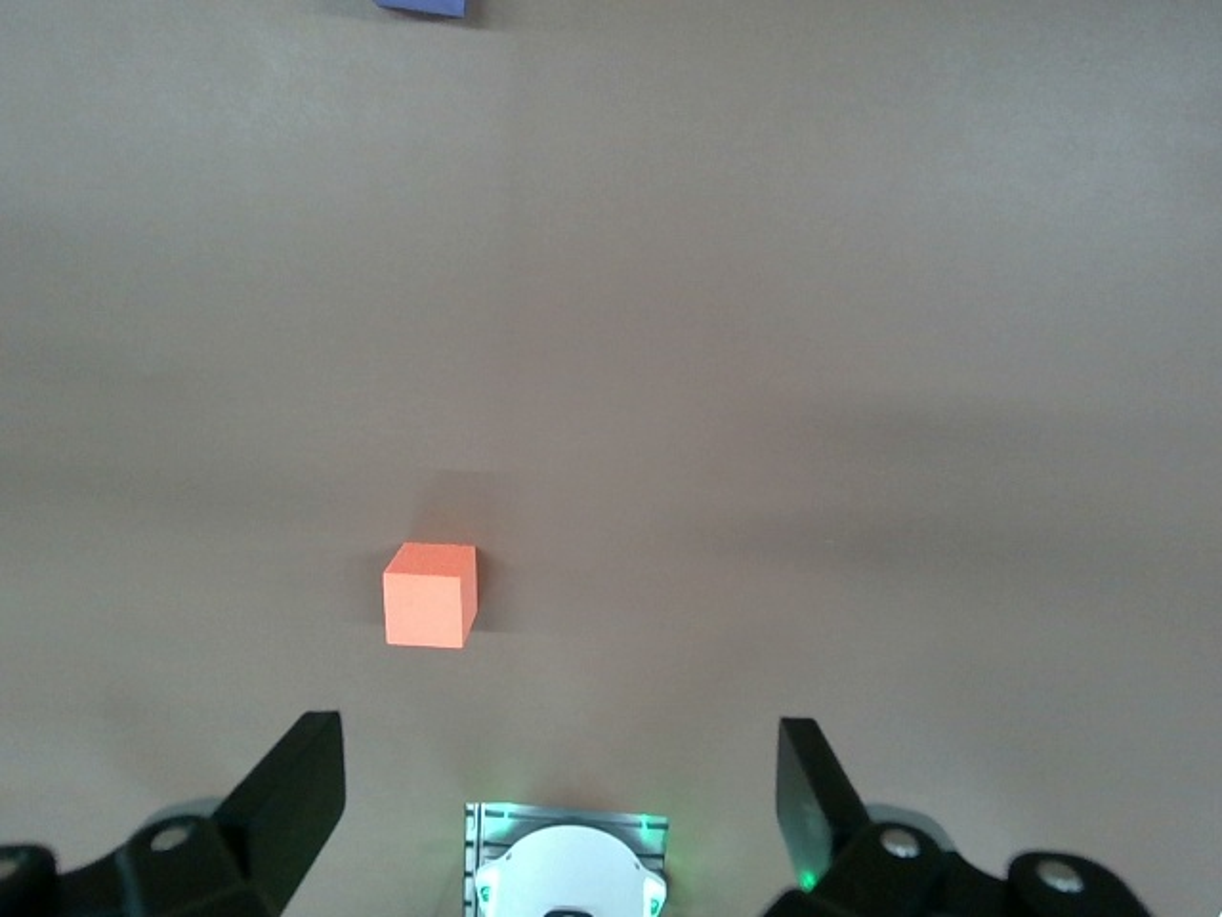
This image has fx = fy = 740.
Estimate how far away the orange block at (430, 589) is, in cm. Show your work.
True size ≈ 8.1 cm
Edge pixels: (430, 545), (430, 646)
Size in pixels = 646 − 545 = 101 px
Distance from the camera = focal length × true size ÷ size in pixels = 740 × 8.1 ÷ 101 = 59.3 cm
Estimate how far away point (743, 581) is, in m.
0.627
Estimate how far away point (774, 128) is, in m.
0.516
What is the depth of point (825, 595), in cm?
63.0
